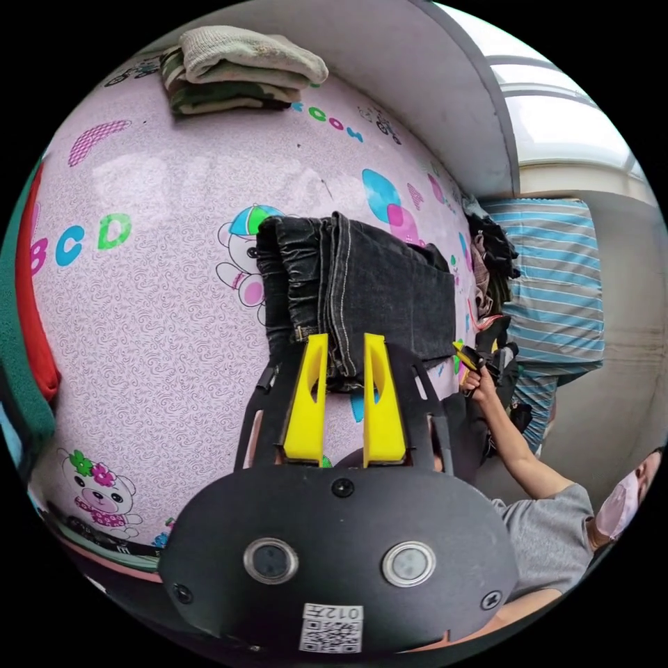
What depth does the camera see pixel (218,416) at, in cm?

Pixel (218,416) sits about 20.5 cm away.

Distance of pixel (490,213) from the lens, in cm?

Somewhere near 120.3 cm.

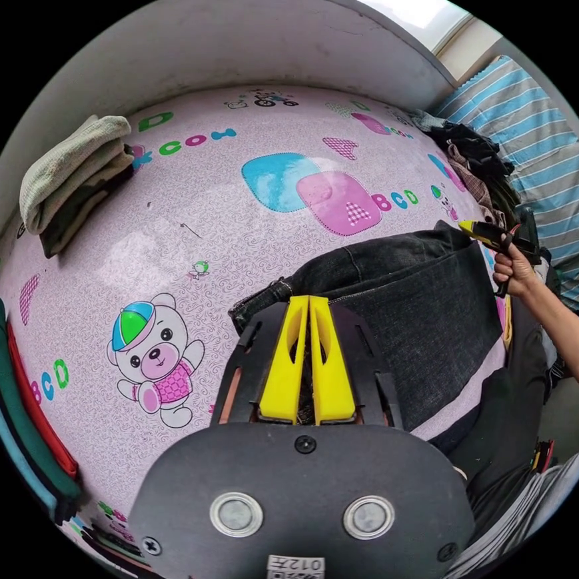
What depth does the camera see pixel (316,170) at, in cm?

Pixel (316,170) sits about 34.9 cm away.

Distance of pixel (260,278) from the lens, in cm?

Somewhere near 25.7 cm.

